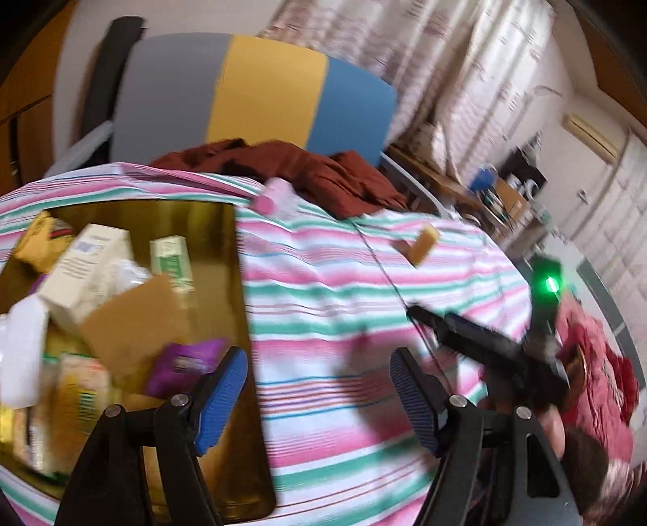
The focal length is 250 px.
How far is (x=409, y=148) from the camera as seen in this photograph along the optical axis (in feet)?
3.991

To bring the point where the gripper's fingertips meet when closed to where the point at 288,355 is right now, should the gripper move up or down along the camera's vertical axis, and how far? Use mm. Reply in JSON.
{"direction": "down", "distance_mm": 28}

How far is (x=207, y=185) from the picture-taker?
13.19 inches

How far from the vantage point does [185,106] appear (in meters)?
0.589

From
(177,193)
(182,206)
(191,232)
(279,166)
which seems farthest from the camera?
(279,166)

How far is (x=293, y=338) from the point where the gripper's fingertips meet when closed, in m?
0.098

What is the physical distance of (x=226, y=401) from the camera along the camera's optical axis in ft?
0.285

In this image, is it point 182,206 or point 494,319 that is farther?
point 494,319

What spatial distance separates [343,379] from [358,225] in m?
0.273

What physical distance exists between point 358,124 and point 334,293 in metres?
0.909

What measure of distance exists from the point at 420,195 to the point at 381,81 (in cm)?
56.6

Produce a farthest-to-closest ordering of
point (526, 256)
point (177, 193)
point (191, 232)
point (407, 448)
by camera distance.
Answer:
point (526, 256) → point (177, 193) → point (191, 232) → point (407, 448)

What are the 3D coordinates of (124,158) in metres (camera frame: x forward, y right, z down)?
(0.595, -0.682, -0.441)

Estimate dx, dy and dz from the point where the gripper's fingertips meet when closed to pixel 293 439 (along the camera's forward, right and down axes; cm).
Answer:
(3.0, -1.8, 8.4)

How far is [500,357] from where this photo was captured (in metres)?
0.128

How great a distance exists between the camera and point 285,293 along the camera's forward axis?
255 mm

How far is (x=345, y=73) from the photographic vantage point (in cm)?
71.6

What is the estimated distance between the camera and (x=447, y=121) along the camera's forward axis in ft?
3.344

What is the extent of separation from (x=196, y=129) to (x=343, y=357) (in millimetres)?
861

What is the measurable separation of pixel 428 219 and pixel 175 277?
559mm

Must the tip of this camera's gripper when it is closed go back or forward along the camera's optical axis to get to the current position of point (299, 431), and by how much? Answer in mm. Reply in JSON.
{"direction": "forward", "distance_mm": 36}

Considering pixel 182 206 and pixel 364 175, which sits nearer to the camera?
pixel 182 206

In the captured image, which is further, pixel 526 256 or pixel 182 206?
pixel 526 256

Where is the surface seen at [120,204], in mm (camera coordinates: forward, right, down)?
(198, -216, -86)

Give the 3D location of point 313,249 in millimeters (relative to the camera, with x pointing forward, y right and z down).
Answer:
(330, -6, -44)

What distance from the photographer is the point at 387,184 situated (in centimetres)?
71.7

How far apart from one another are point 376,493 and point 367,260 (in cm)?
29.2
